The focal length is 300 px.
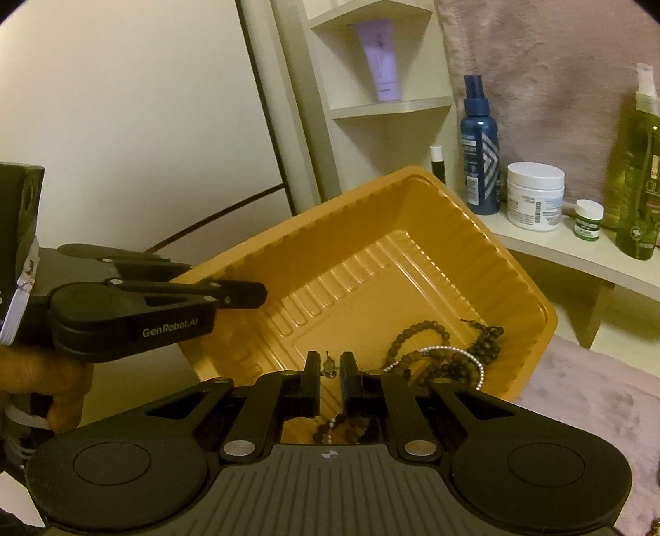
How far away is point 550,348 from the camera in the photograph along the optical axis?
9.43 inches

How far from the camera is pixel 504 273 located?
255 mm

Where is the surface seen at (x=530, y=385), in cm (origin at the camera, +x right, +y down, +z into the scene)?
(17.6, 9.0, 21.6)

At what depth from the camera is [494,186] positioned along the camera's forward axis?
10.94 inches

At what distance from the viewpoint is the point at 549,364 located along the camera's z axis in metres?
0.226

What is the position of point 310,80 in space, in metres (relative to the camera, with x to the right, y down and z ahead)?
(-0.032, -0.345, 0.441)

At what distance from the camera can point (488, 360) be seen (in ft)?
0.782

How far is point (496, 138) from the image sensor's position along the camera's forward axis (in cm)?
25.3

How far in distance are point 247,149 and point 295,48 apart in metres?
0.205

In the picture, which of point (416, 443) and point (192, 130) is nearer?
point (416, 443)

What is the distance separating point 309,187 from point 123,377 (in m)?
0.508

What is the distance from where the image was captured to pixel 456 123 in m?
0.314

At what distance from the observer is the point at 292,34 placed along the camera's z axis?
1.296 ft

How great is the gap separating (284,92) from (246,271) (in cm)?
39.8

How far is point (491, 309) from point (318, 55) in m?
0.350

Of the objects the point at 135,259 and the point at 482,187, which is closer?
the point at 135,259

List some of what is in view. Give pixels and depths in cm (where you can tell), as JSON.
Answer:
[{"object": "tiny earring", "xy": [329, 365], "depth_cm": 23.3}, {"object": "orange tray", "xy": [413, 264], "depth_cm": 29.7}, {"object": "brown bead necklace", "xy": [450, 354]}]

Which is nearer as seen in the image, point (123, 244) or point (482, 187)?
point (482, 187)
